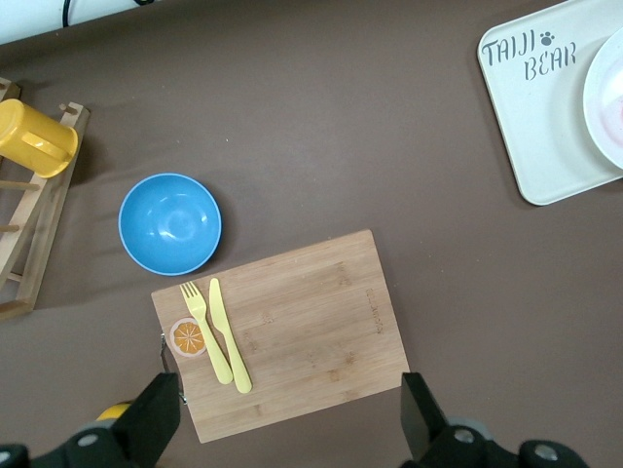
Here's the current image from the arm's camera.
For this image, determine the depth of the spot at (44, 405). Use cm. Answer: About 55.8 centimeters
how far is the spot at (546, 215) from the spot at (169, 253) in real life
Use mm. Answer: About 553 millimeters
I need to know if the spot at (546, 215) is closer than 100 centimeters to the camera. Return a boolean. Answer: True
